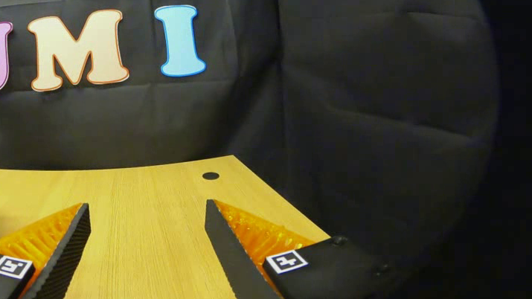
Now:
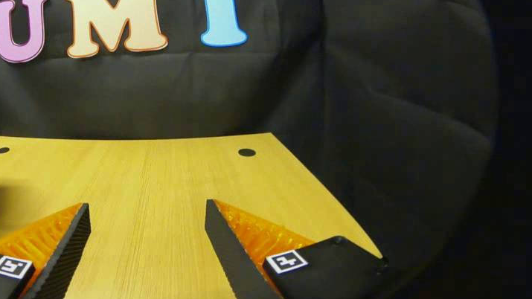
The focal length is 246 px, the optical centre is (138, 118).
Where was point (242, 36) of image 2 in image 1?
[200, 65]
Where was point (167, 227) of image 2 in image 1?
[142, 254]
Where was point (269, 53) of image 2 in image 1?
[227, 80]
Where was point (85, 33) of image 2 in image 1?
[48, 66]
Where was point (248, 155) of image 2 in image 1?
[213, 178]
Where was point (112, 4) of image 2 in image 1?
[75, 36]
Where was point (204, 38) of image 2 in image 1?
[165, 69]
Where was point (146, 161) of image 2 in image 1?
[114, 191]
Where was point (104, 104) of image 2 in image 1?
[69, 136]
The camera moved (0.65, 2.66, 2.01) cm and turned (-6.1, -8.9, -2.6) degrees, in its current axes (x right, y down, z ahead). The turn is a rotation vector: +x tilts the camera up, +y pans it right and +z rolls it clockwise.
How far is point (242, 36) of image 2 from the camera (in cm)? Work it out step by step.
Same point in image 1: (200, 65)
Lens distortion: too large to triangulate
Depth ≈ 70.9 cm
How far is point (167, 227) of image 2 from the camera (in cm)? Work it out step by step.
Same point in image 1: (142, 254)
Lens distortion: too large to triangulate
Depth ≈ 38.7 cm
